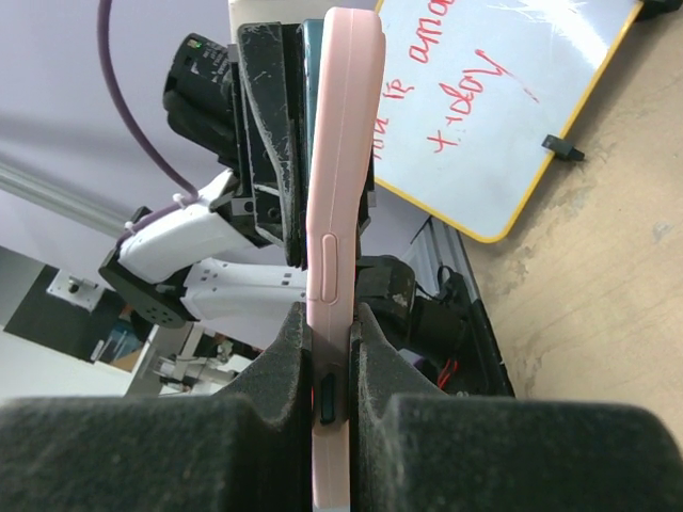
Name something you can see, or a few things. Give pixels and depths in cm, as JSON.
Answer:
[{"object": "pink phone case", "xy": [344, 160], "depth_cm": 10.3}]

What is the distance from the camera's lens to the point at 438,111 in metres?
0.54

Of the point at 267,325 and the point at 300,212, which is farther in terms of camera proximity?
the point at 267,325

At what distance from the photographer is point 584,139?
1.575ft

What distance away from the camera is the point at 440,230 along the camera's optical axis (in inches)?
28.54

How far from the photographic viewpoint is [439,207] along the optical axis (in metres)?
0.55

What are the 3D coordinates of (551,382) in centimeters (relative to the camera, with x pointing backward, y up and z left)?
(-38.1, -10.5, -17.4)

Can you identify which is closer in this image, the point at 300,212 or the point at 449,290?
the point at 300,212

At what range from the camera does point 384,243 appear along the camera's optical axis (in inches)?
32.24

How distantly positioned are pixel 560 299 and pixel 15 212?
42.94 inches

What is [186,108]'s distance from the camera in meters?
0.31

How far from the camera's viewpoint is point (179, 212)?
438mm

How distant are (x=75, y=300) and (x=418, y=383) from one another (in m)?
1.31

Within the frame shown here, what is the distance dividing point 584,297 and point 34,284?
1.25m

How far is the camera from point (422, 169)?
1.823 feet

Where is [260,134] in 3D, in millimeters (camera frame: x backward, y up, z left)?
(-240, 63, 42)

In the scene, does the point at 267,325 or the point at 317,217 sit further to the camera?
the point at 267,325

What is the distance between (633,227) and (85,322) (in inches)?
48.07
